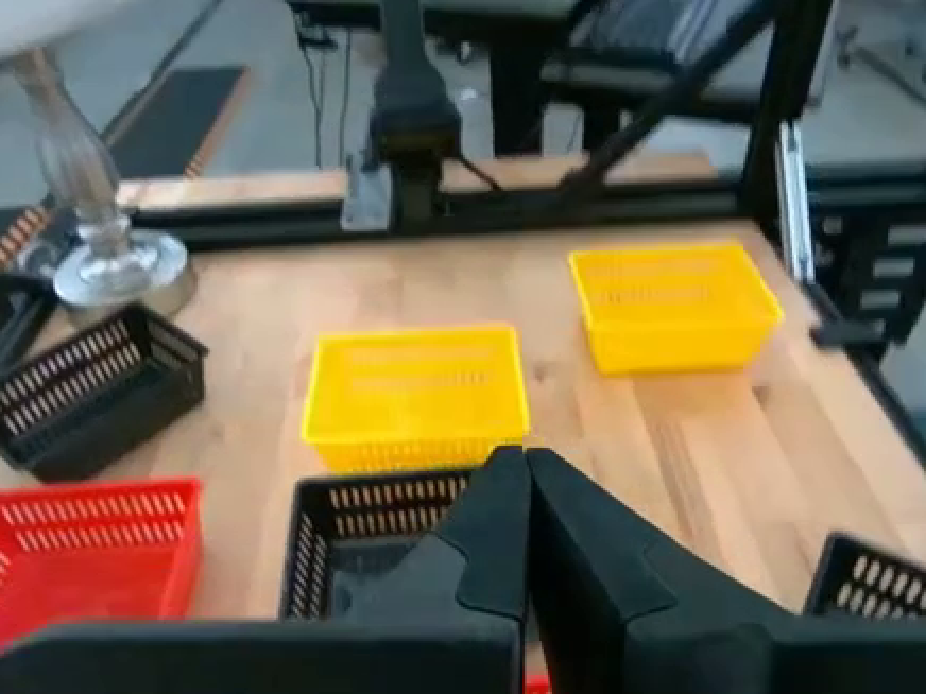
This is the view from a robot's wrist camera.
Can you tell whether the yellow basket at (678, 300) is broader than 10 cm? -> Yes.
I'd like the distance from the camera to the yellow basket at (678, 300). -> 62.9 cm.
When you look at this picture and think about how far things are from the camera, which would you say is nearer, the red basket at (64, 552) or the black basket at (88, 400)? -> The red basket.
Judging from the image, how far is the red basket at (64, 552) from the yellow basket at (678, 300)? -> 52.9 cm.
